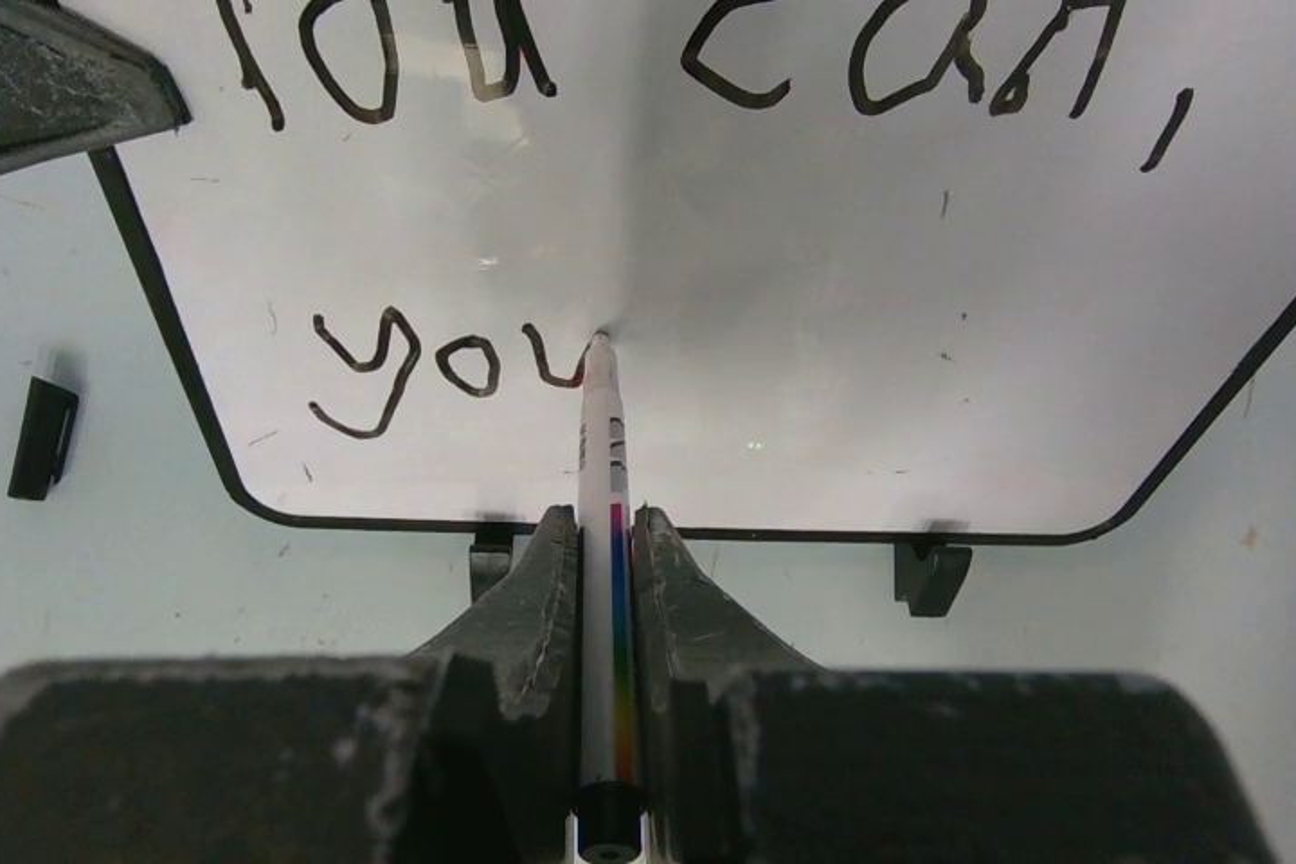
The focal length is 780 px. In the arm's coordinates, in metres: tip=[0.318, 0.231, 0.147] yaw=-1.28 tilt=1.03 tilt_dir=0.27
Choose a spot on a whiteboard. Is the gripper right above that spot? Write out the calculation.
Whiteboard: at (935, 229)
Spot straight below the gripper: (612, 524)
Offset right in the picture ≈ 0.076 m
Offset up in the picture ≈ 0.070 m
Picture right, in the arm's axes = (cos(yaw), sin(yaw)) = (cos(-1.28), sin(-1.28)) = (0.287, -0.958)
Picture up, in the arm's axes = (-sin(yaw), cos(yaw)) = (0.958, 0.287)
Move = offset right × picture right + offset up × picture up = 0.076 × (0.287, -0.958) + 0.070 × (0.958, 0.287) = (0.089, -0.053) m
Target = tip + move = (0.318, 0.231) + (0.089, -0.053) = (0.407, 0.178) m
Distance to move = √(0.089² + (-0.053)²) = 0.104 m
Lined up (within 0.02 m)? 0.104 ≥ 0.02, so no
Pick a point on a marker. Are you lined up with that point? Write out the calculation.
Marker: at (611, 801)
Spot straight below the gripper: (612, 524)
Offset right in the picture ≈ -0.002 m
Offset up in the picture ≈ -0.033 m
Picture right, in the arm's axes = (cos(yaw), sin(yaw)) = (cos(-1.28), sin(-1.28)) = (0.287, -0.958)
Picture up, in the arm's axes = (-sin(yaw), cos(yaw)) = (0.958, 0.287)
Move = offset right × picture right + offset up × picture up = -0.002 × (0.287, -0.958) + (-0.033) × (0.958, 0.287) = (-0.032, -0.008) m
Target = tip + move = (0.318, 0.231) + (-0.032, -0.008) = (0.286, 0.223) m
Distance to move = √((-0.032)² + (-0.008)²) = 0.033 m
Lined up (within 0.02 m)? 0.033 ≥ 0.02, so no
